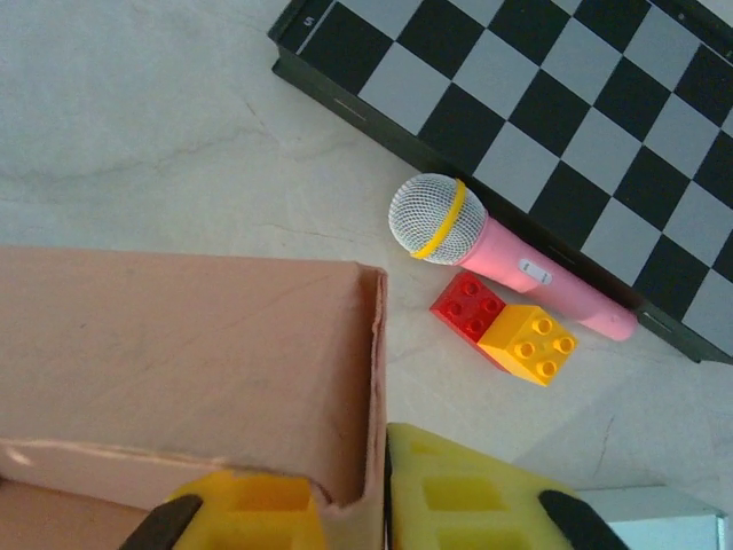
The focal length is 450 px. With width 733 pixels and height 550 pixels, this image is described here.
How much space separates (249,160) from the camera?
11.10 inches

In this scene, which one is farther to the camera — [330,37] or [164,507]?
[330,37]

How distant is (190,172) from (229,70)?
0.070 m

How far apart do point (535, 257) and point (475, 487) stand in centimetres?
22.1

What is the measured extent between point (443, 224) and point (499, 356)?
0.086m

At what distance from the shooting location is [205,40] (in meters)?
0.281

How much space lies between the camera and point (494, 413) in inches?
11.69

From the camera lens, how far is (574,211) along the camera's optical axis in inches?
10.46

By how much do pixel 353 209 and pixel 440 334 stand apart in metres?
0.099

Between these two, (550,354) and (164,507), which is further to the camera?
(550,354)

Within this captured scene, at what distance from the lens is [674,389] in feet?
1.035

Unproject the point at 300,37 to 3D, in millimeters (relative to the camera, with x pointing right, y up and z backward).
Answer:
(-34, 133, -248)

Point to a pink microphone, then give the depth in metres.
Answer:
(505, 257), 0.263 metres

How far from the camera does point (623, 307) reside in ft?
0.953

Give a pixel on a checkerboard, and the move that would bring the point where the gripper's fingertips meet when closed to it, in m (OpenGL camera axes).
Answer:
(550, 104), offset (0.111, 0.137, -0.174)

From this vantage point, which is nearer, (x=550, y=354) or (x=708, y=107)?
(x=550, y=354)

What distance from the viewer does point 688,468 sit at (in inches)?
12.39

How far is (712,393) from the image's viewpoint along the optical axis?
0.319m

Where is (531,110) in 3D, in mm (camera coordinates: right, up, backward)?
(101, 98, -265)

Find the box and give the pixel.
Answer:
[205,367]
